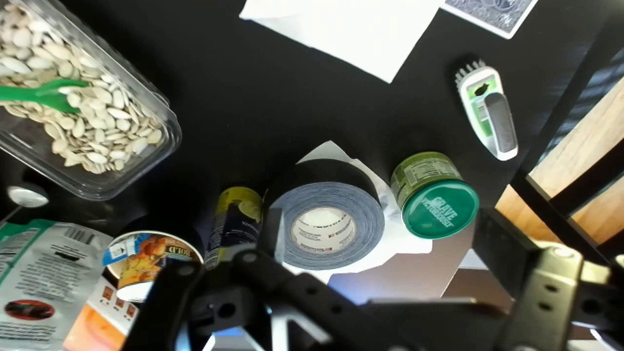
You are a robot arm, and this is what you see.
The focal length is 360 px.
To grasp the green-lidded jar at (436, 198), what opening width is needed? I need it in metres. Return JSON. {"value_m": 0.077}
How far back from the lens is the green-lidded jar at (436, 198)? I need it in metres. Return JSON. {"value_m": 0.387}
